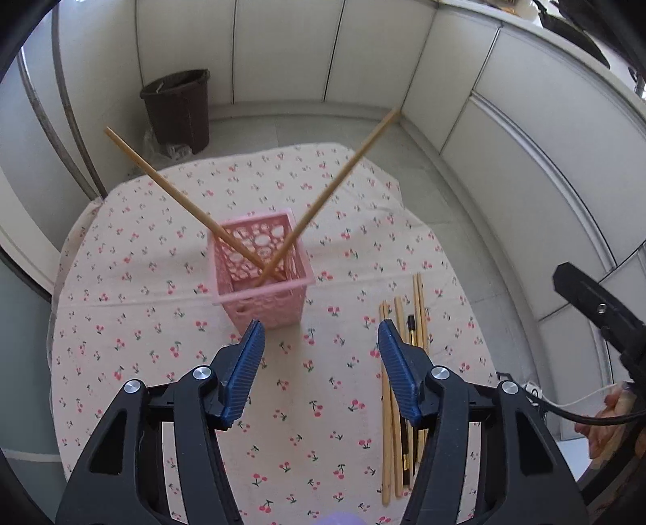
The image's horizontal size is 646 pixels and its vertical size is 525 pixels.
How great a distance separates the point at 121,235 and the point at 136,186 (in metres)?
0.111

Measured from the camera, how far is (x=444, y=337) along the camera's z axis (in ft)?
0.921

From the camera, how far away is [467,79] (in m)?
0.596

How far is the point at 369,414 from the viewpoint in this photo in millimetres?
222

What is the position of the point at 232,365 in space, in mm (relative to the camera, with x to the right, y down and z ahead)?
(-33, 37, 81)

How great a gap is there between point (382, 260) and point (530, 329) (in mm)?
665

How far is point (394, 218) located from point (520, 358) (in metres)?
0.648

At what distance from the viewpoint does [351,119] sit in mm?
1067

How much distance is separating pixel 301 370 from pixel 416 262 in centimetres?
21.3

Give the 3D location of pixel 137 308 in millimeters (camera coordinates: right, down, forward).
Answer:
(-224, 54, 237)

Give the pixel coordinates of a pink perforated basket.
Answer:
(263, 279)

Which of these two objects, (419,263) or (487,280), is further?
(487,280)

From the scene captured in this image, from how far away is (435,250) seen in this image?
1.168 feet

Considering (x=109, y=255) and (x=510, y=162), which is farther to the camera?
(x=510, y=162)

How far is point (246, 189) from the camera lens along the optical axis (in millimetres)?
349

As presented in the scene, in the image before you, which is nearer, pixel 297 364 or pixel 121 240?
pixel 297 364

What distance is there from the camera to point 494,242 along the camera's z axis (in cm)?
70.4

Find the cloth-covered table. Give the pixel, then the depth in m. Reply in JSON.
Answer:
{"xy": [121, 355], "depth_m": 0.202}

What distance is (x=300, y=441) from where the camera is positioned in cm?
19.9
